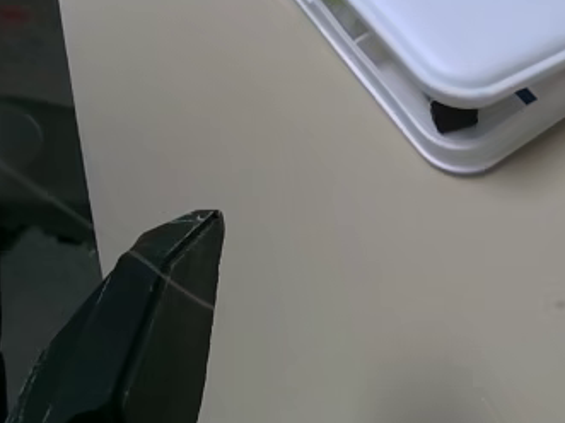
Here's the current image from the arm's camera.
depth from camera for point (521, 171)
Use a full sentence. Judging by eye, point (521, 171) is 215mm from the camera.
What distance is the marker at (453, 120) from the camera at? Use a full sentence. The marker at (453, 120) has a depth from the camera of 214mm.
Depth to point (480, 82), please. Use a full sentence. Point (480, 82) lies at roughly 192mm from the camera.
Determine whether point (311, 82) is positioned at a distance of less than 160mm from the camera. no
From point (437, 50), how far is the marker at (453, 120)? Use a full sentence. Taking depth into account, point (437, 50) and the marker at (453, 120) are 27mm apart.
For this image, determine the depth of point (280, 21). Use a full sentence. From the lens, point (280, 21) is about 269mm away.
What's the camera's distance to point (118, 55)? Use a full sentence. The camera is separated from point (118, 55) by 283mm.
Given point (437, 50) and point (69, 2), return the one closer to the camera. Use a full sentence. Of point (437, 50) and point (69, 2), the shallower in depth is point (437, 50).
